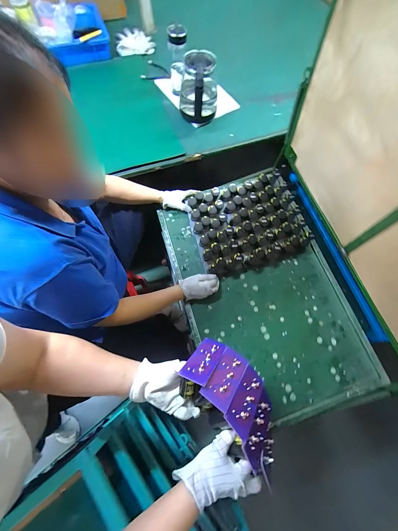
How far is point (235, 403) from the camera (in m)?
0.38
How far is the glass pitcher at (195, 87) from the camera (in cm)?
78.0
